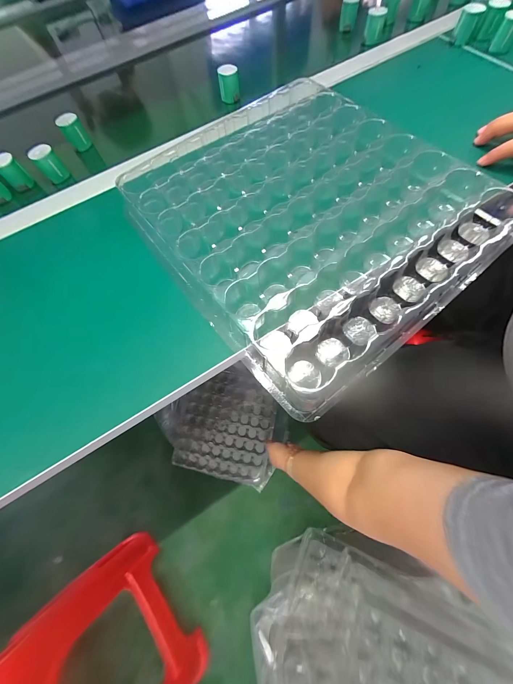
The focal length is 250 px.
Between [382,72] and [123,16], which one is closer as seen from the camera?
[382,72]

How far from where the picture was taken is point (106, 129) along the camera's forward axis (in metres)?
0.980

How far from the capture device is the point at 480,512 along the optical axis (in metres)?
0.174

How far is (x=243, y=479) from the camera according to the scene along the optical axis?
2.678 feet

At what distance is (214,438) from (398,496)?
0.675 metres

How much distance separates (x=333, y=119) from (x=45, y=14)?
2.885ft

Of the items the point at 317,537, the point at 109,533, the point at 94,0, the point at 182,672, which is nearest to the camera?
the point at 317,537

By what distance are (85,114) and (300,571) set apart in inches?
59.59

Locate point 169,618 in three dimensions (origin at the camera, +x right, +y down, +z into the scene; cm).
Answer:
(-22.4, 70.9, 64.6)

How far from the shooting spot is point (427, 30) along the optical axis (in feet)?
1.422

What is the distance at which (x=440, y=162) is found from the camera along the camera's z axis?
0.274m

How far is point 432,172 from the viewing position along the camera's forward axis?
0.281 meters

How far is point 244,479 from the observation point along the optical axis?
2.680 ft

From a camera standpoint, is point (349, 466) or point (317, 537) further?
point (317, 537)

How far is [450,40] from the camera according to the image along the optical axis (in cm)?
41.1

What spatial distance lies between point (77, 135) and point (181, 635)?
42.49 inches

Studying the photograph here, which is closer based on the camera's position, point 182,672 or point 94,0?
point 182,672

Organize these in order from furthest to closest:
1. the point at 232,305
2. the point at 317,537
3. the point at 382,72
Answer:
the point at 317,537, the point at 382,72, the point at 232,305

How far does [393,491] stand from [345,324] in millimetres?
184

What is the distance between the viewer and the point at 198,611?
28.17 inches

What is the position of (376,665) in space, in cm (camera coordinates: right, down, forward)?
(17.4, 46.9, 36.6)

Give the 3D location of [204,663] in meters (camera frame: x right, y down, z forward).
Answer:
(-0.135, 0.838, 0.658)

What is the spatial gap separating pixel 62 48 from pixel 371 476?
1.195 metres
